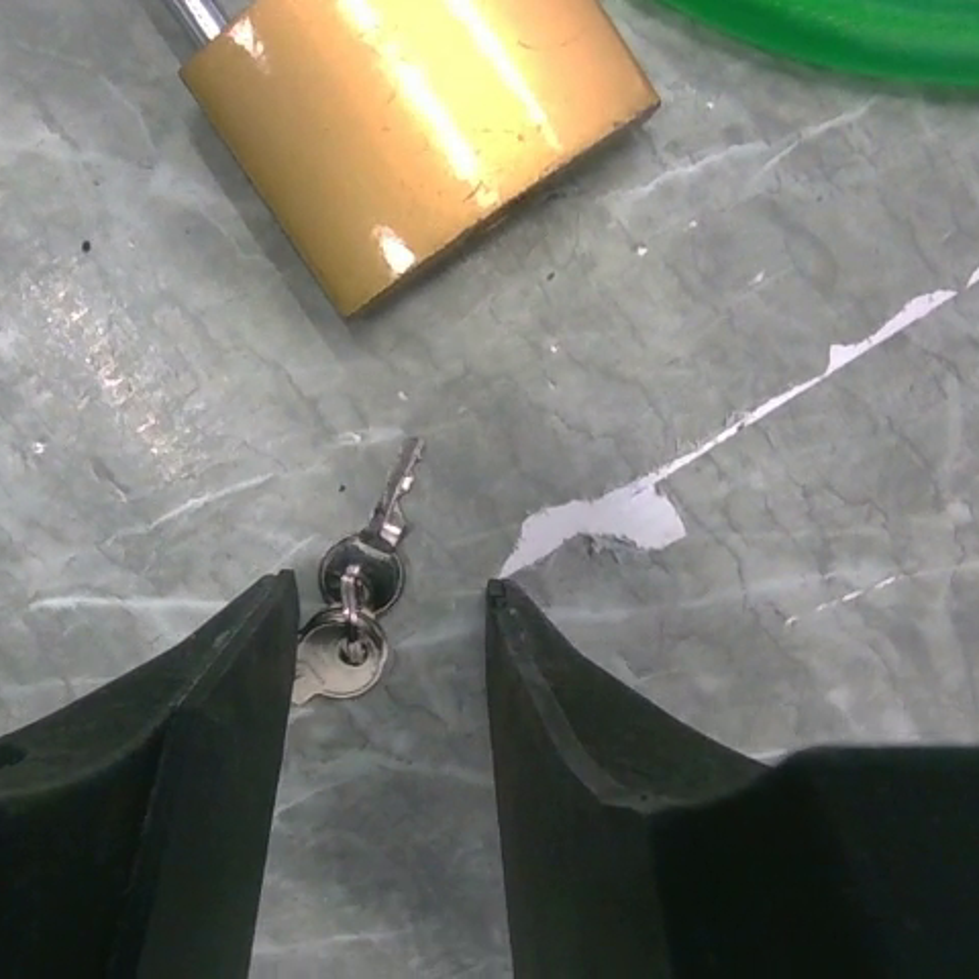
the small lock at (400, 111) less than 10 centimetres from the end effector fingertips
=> Yes
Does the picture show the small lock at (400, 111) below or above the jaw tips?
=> The small lock at (400, 111) appears above the jaw tips in the picture.
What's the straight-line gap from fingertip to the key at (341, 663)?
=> Estimated at 0.6 inches.
